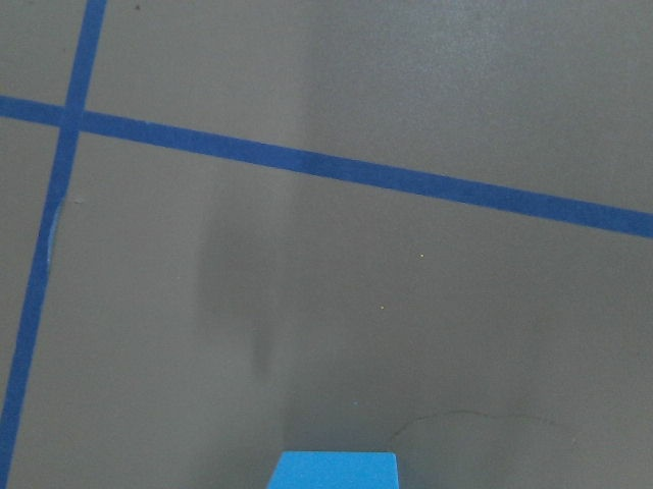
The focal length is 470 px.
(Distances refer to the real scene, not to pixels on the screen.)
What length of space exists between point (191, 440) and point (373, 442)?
0.08 meters

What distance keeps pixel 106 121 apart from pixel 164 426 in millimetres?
146

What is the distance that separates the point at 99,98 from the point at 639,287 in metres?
0.26

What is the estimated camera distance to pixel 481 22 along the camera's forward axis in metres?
0.20

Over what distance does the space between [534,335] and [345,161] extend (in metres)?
0.11

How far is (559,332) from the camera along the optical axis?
0.20 meters

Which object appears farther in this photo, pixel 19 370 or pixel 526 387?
pixel 19 370

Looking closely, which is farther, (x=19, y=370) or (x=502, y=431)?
(x=19, y=370)

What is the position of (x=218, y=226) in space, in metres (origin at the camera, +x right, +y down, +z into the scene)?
(-0.050, -0.007, 0.217)

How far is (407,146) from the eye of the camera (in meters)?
0.21

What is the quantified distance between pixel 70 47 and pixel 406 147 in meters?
0.17

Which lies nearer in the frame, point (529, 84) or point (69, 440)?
point (529, 84)

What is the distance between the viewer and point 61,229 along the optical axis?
224mm

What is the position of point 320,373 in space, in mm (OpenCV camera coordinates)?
(-3, 59, 213)

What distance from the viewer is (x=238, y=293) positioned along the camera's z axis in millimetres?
216

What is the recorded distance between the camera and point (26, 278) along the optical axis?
0.23 m

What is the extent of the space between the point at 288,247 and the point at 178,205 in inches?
2.18

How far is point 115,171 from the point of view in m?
0.22

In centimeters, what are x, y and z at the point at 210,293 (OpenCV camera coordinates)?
(-5.4, 2.4, 21.7)

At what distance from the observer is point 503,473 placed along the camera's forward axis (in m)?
0.20

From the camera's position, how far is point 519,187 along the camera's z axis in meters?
0.20
